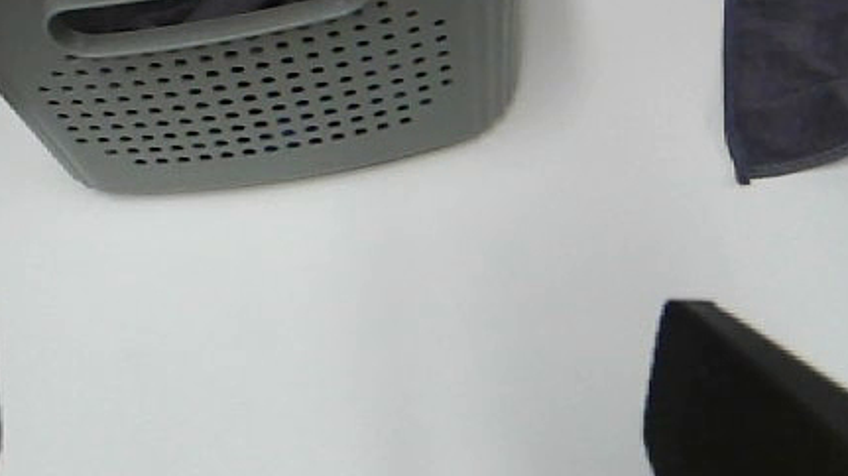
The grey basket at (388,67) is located 29 centimeters from the end effector's fingertips.
